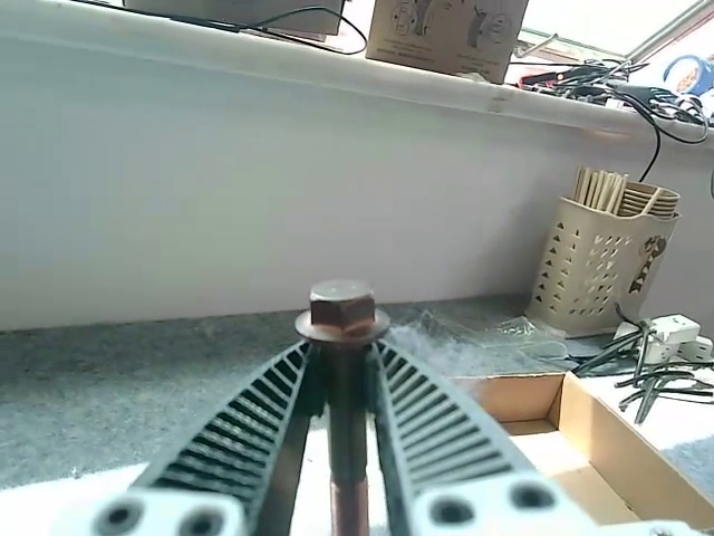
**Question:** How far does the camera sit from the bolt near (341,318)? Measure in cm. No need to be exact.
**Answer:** I'd say 11 centimeters.

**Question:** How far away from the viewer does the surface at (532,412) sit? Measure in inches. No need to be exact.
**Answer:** Roughly 17 inches from the viewpoint.

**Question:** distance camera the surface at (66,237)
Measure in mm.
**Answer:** About 432 millimeters.

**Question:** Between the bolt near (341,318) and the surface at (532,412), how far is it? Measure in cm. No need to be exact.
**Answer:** Looks like 37 centimeters.

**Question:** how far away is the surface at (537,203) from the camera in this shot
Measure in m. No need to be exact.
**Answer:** 0.66 meters, roughly.

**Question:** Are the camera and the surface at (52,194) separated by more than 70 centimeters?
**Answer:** No

